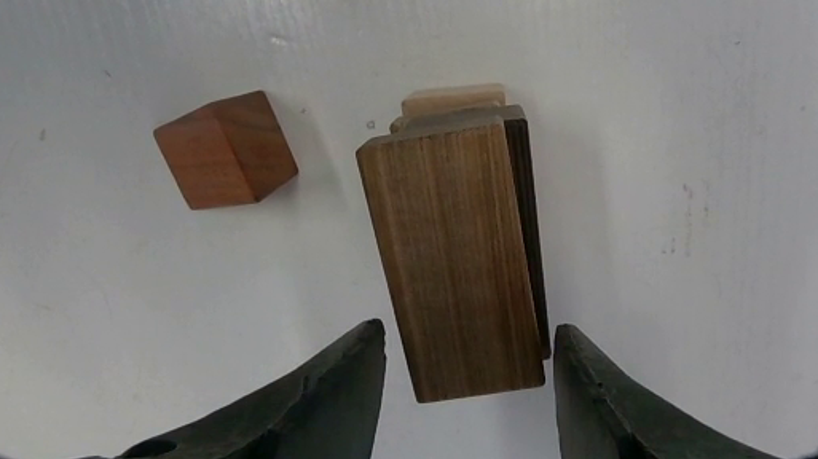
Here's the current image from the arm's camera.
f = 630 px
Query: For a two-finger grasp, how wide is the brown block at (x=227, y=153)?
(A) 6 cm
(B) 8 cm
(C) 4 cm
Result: (C) 4 cm
